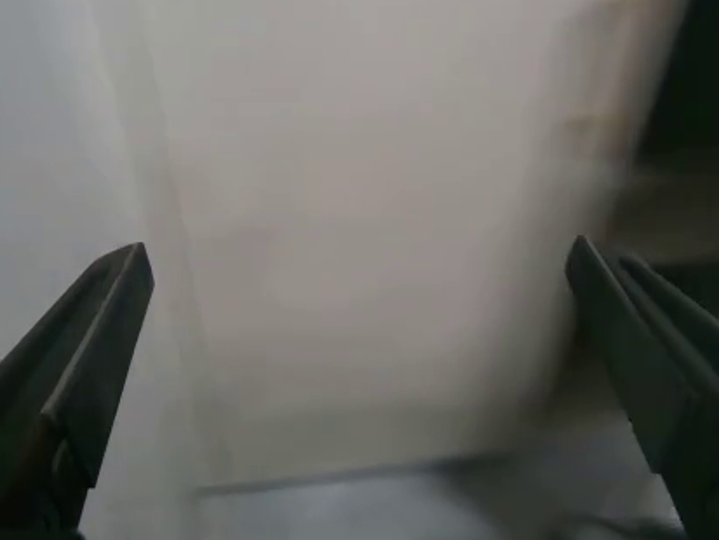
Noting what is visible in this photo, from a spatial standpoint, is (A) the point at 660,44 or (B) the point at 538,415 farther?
(B) the point at 538,415

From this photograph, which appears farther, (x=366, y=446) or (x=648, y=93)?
(x=366, y=446)

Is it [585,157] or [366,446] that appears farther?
[366,446]

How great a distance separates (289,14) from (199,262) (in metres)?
0.225

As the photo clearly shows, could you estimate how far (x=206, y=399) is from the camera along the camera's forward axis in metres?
0.615

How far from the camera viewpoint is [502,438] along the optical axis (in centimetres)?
78.2

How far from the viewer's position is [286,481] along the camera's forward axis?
0.810 metres

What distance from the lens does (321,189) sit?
1.578 feet

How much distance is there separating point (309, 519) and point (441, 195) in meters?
0.518

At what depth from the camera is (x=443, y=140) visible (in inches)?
18.77

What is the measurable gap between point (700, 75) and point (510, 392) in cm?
40.0

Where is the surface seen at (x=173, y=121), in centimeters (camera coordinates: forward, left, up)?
(41.7, 13.9, 11.1)

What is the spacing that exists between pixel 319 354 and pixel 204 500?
301 millimetres

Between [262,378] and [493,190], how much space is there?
1.018ft

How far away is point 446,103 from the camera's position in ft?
1.499

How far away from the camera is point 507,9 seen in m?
0.420

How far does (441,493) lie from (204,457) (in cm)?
35.9

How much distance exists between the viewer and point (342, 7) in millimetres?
391

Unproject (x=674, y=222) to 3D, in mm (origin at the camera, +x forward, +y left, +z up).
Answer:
(592, -316, 48)

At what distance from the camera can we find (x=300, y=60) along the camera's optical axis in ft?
1.343

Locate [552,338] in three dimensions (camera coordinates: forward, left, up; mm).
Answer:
(668, -222, -80)
